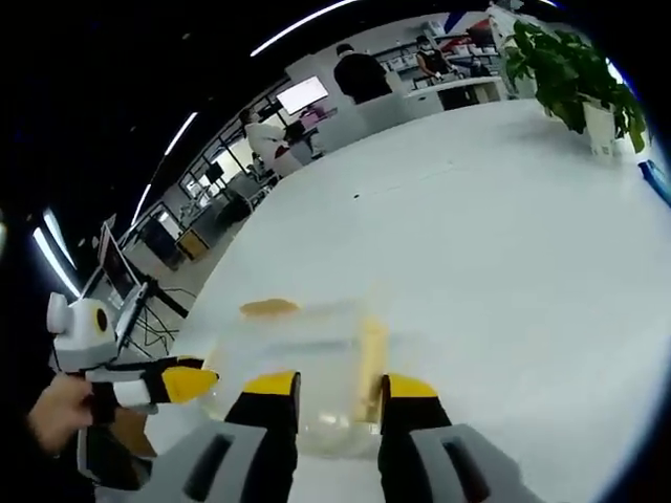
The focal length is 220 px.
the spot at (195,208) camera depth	4.13 m
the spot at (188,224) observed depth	4.09 m
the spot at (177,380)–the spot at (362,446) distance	0.16 m
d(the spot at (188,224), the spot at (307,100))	3.76 m
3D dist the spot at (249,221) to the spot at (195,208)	4.53 m
